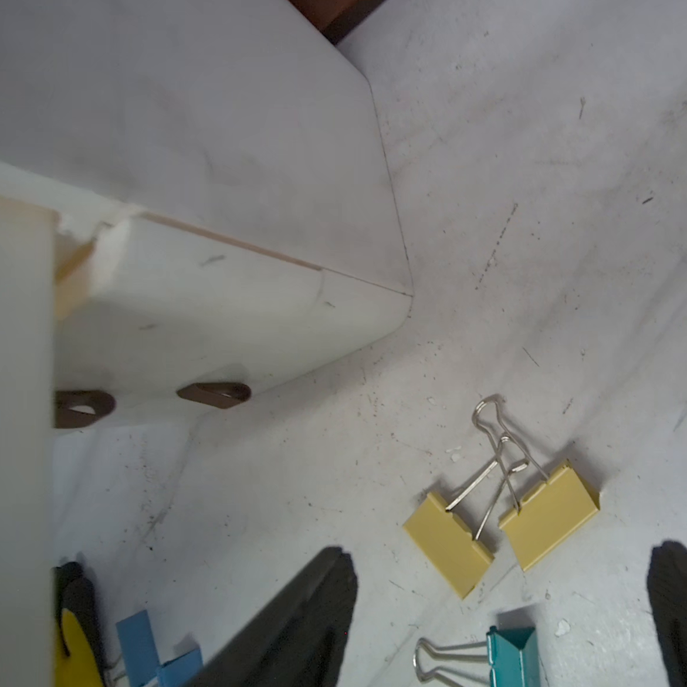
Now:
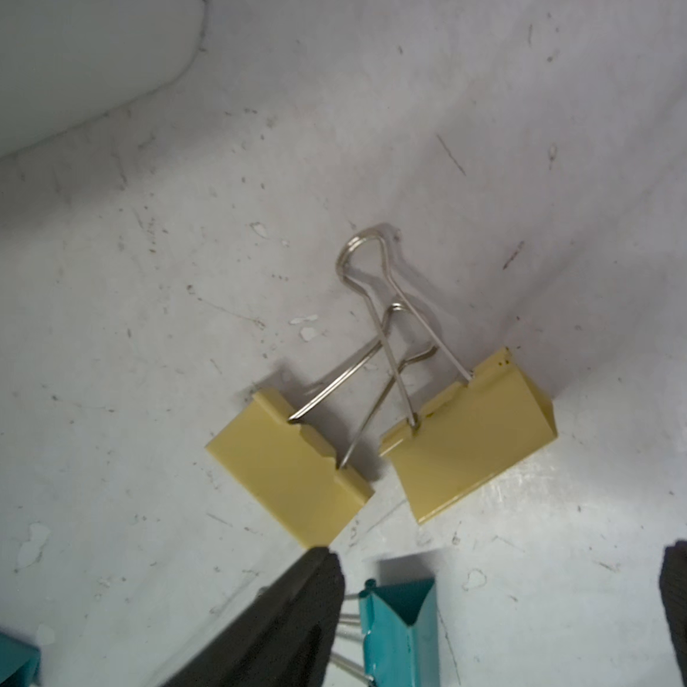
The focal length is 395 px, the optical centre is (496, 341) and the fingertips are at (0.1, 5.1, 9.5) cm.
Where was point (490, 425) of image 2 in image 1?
[560, 504]
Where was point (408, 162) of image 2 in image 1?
[508, 362]
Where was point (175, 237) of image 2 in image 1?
[387, 407]
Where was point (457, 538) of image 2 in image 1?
[548, 594]
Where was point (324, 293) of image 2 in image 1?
[465, 433]
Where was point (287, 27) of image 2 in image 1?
[449, 304]
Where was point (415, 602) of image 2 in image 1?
[523, 638]
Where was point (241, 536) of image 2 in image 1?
[409, 597]
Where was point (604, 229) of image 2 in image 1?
[616, 389]
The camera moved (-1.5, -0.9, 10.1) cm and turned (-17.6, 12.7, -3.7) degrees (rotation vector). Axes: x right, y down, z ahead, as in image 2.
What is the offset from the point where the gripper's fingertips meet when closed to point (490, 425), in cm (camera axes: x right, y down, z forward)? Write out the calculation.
Match in image 1: (560, 504)
Lens distortion: small, but non-square pixels can throw off triangulation
Depth by eye ≈ 11.5 cm
Right of the camera = (x − centre x) × depth / focal length = (490 − 496) × 11.5 / 395 = -0.2 cm
Down from the camera = (y − centre y) × depth / focal length = (425 − 341) × 11.5 / 395 = 2.4 cm
From the fingertips = (right, down, depth) − fingertips = (-0.2, 2.4, 11.5) − (0.1, 5.1, 9.5) = (-0.3, -2.7, 2.0) cm
Is that point where the fingertips would close? no
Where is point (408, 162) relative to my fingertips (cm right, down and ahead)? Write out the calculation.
Match in image 1: (508, 362)
Lens distortion: small, but non-square pixels can throw off triangulation
Depth by eye ≈ 12.1 cm
Right of the camera ≈ -2.7 cm
Down from the camera ≈ -5.1 cm
From the fingertips = (right, down, depth) − fingertips = (-2.7, -5.1, 12.1) − (0.1, 5.1, 9.5) = (-2.8, -10.2, 2.6) cm
Is that point where the fingertips would close? no
